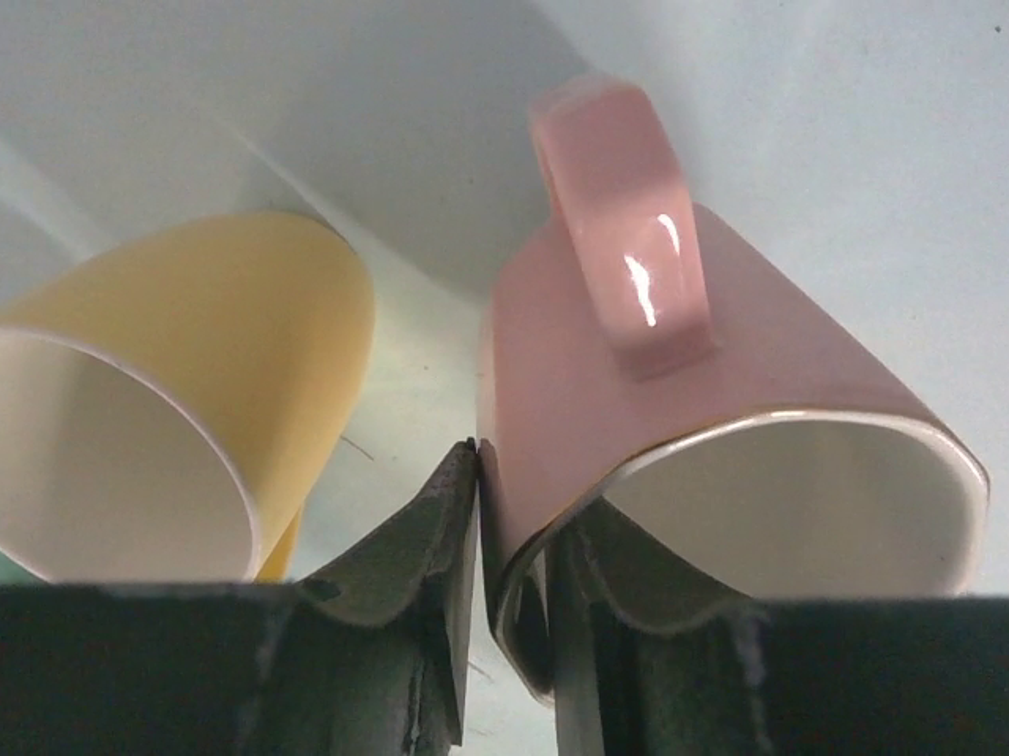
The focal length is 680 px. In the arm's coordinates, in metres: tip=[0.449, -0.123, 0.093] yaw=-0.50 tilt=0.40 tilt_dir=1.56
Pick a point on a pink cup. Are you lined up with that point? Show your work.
Pink cup: at (686, 400)
Where the gripper would land: (562, 301)
Gap right in the picture: about 0.032 m
Gap up in the picture: about 0.037 m, after correcting for the viewing angle (in raw pixels, the point is below the landing spot)
Picture right, in the arm's axes = (cos(yaw), sin(yaw)) = (cos(-0.50), sin(-0.50)) = (0.878, -0.479)
Picture up, in the arm's axes = (-sin(yaw), cos(yaw)) = (0.479, 0.878)
Move = gap right * picture right + gap up * picture up = 0.032 * (0.878, -0.479) + 0.037 * (0.479, 0.878) = (0.046, 0.017) m
Target = tip + move = (0.449, -0.123) + (0.046, 0.017) = (0.495, -0.106) m
Length of the move = sqrt(0.046^2 + 0.017^2) = 0.049 m
Lined up (within 0.02 m)? 0.049 >= 0.02, so no
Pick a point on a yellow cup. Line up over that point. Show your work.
Yellow cup: at (130, 408)
Where the gripper would land: (562, 301)
Gap right in the picture: about -0.103 m
Gap up in the picture: about -0.006 m
Picture right, in the arm's axes = (cos(yaw), sin(yaw)) = (cos(-0.50), sin(-0.50)) = (0.878, -0.479)
Picture up, in the arm's axes = (-sin(yaw), cos(yaw)) = (0.479, 0.878)
Move = gap right * picture right + gap up * picture up = -0.103 * (0.878, -0.479) + (-0.006) * (0.479, 0.878) = (-0.093, 0.044) m
Target = tip + move = (0.449, -0.123) + (-0.093, 0.044) = (0.356, -0.079) m
Length of the move = sqrt((-0.093)^2 + 0.044^2) = 0.103 m
Lined up already (within 0.02 m)? 0.103 >= 0.02, so no
